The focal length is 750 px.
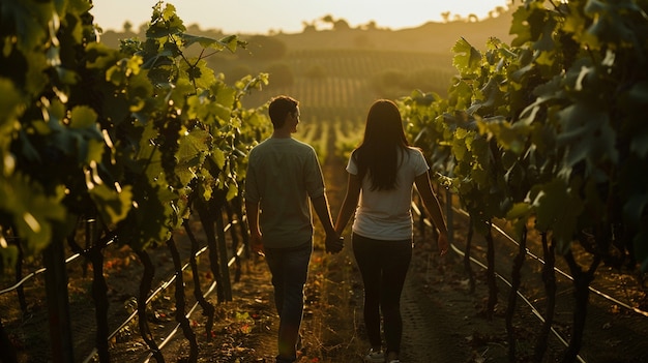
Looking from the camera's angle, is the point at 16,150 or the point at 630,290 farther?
the point at 630,290

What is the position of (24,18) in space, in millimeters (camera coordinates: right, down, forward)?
(-1107, -604, 2758)

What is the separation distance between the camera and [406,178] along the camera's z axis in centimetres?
545

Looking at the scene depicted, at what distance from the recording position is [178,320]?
6.15m

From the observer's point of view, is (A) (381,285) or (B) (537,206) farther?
(A) (381,285)

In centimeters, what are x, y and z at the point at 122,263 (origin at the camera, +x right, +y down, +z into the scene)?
(-304, 123, 1127)

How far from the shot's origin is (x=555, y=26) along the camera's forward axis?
404 centimetres

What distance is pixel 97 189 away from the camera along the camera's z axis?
10.2 feet

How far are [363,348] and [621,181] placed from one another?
397cm

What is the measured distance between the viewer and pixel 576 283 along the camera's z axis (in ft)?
15.3

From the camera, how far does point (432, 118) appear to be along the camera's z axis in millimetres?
10906

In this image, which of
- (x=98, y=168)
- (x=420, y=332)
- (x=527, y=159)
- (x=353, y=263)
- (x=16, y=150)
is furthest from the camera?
(x=353, y=263)

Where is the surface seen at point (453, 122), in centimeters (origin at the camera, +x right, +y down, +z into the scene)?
(105, -48, 602)

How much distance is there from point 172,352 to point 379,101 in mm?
3195

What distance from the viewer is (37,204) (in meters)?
2.44

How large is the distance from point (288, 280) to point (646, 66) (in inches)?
120

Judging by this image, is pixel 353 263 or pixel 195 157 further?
pixel 353 263

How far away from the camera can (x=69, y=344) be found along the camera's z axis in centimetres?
426

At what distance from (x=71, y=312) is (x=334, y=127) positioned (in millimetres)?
53293

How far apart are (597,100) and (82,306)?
23.4 ft

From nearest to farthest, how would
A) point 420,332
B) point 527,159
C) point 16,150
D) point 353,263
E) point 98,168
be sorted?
point 16,150 → point 98,168 → point 527,159 → point 420,332 → point 353,263

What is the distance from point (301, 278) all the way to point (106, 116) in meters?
2.17

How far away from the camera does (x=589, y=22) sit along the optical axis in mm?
3547
